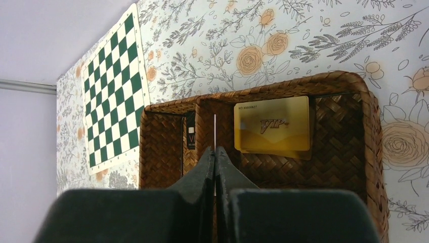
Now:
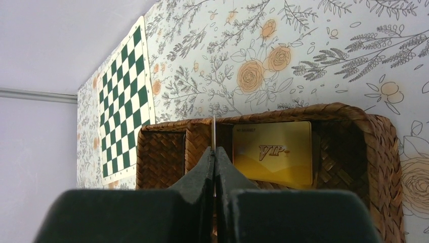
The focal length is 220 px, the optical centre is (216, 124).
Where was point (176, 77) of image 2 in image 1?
[173, 63]
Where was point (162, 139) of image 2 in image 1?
[162, 121]
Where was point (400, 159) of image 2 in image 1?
[381, 124]
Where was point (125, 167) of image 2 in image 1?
[116, 155]
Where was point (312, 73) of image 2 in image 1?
[307, 56]
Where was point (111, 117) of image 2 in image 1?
[99, 106]
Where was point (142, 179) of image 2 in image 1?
[145, 158]
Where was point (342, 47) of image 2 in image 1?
[334, 33]
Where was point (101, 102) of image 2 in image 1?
[86, 91]
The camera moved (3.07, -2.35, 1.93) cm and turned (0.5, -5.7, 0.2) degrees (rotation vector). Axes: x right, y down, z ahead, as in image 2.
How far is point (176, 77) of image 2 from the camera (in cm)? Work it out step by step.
Same point in image 1: (173, 63)
Lens distortion: small
Without the rotation = (173, 63) rotated by (-0.5, 5.7, -0.2) degrees = (195, 66)
Parallax in x = 195 - 176 = 19 px
Pixels from centre = 195 - 216 = -21 px
Depth = (focal length * move right - pixels from centre * move ahead) / parallax = (220 * 3.07 - (-21) * 1.93) / 19 = (675.4 - (-40.53)) / 19 = 715.93 / 19 = 37.7 cm
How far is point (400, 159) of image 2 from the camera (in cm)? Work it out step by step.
Same point in image 1: (381, 124)
Lens distortion: small
Without the rotation = (381, 124) rotated by (-0.5, 5.7, -0.2) degrees = (418, 125)
Parallax in y = 125 - 159 = -34 px
Pixels from centre = 125 - 124 = 1 px
Depth = (focal length * move down - pixels from centre * move ahead) / parallax = (220 * (-2.35) - 1 * 1.93) / (-34) = (-517 - 1.93) / (-34) = -518.93 / (-34) = 15.3 cm
